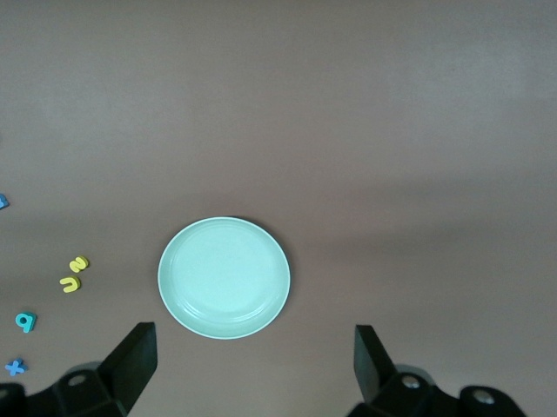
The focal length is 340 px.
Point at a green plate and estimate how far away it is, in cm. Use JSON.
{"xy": [224, 276], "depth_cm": 53.0}
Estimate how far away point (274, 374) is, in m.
0.577
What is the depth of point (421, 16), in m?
0.458
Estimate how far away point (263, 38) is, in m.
0.459
